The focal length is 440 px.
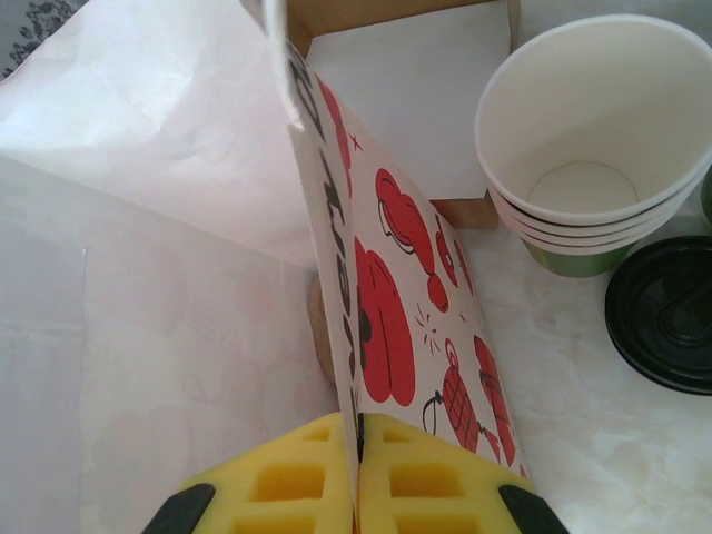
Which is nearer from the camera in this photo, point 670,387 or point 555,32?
point 555,32

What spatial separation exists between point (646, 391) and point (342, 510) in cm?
28.1

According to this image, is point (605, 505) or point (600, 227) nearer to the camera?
point (600, 227)

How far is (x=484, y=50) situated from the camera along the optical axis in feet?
1.188

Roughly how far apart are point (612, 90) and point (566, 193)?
73mm

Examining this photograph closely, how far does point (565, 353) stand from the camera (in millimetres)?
292

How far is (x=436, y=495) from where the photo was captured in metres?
0.071

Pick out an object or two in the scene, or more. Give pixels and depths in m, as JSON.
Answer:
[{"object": "takeout coffee", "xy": [579, 145], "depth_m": 0.249}]

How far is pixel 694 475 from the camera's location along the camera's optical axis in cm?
24.9

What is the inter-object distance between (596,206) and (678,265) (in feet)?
0.194

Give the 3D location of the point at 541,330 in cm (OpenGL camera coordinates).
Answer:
(12.8, -4.1, -30.1)

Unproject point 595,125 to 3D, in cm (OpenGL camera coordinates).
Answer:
(12.6, 7.7, -22.8)

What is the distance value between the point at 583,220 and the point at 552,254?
0.072 metres

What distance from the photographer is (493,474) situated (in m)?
0.065

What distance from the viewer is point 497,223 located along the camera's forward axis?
0.328 meters

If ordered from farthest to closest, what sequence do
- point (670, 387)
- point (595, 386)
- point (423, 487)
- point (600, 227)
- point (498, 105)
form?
point (595, 386), point (670, 387), point (498, 105), point (600, 227), point (423, 487)

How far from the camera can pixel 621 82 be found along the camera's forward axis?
0.194m

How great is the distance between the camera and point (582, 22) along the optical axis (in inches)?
6.98
